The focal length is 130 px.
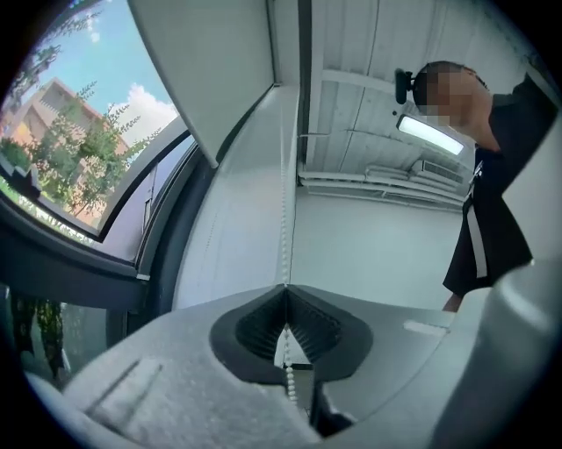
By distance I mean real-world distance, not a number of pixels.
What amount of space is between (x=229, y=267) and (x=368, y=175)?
1.981 m

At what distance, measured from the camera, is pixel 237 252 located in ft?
0.861

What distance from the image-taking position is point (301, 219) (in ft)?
6.402

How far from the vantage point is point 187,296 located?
22.8cm

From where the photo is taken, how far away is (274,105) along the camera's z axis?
22.75 inches

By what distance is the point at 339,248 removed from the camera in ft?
5.653

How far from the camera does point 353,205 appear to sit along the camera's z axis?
195.8cm

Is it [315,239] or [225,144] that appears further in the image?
[315,239]

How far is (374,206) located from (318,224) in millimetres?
1029

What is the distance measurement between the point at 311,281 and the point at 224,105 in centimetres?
179.6

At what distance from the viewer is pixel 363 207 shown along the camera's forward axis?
1931 mm

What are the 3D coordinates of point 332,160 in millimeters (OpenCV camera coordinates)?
(766, -927, 1823)

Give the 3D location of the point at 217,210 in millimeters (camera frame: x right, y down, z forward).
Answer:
(-162, -31, 315)

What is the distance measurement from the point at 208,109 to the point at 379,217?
2366 mm

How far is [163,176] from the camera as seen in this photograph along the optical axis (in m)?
0.329

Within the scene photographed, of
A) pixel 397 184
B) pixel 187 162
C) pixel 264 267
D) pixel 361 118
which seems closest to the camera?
pixel 264 267

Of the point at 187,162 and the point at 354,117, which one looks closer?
the point at 187,162
